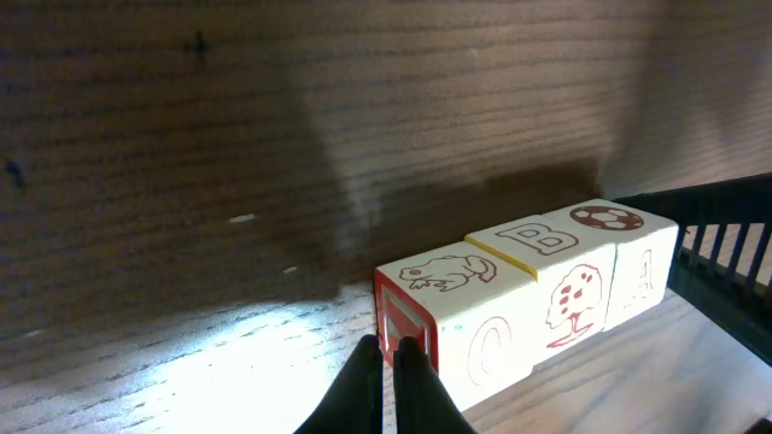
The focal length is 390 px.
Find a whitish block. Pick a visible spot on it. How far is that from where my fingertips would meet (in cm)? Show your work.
Where the fingertips would meet: at (385, 356), depth ≈ 9.5 cm
Whitish block: at (456, 297), depth ≈ 9.1 cm
Ahead = object depth − fingertip depth = 9.1 − 9.5 = -0.4 cm
Right of the fingertips ≈ 1.7 cm
Down from the fingertips ≈ -1.5 cm
Straight-line distance = √(ahead² + right² + down²) = √((-0.4)² + 1.7² + (-1.5)²) = 2.3 cm
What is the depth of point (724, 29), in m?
0.148
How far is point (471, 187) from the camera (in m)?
0.115
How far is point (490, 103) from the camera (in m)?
0.108
